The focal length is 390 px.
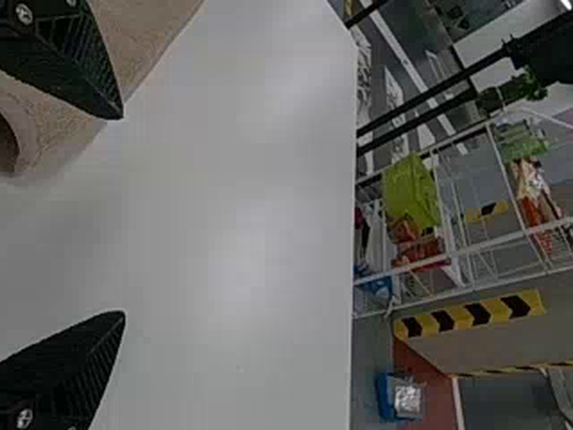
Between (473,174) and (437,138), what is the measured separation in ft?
11.46

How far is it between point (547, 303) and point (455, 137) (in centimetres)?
98.7

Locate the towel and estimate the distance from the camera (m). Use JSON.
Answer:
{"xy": [72, 135], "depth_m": 0.298}

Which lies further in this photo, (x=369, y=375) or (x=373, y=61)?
(x=373, y=61)

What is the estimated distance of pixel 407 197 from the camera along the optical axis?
185.0cm

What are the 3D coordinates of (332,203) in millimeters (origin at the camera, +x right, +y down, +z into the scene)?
(70, -18, 603)

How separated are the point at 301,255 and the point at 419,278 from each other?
1.46m

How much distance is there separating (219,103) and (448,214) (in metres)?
2.19

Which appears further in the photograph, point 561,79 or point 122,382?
point 561,79

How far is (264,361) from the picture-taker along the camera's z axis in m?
0.38

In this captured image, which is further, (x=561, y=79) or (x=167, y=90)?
(x=561, y=79)

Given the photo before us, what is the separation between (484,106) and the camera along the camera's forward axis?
395.28 inches

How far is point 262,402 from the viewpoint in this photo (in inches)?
14.11

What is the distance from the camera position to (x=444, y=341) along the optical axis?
233.6cm

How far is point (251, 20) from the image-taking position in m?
0.62

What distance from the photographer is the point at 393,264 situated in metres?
1.75

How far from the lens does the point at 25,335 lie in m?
0.23

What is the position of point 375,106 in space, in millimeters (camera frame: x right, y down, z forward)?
(848, -1040, 3739)
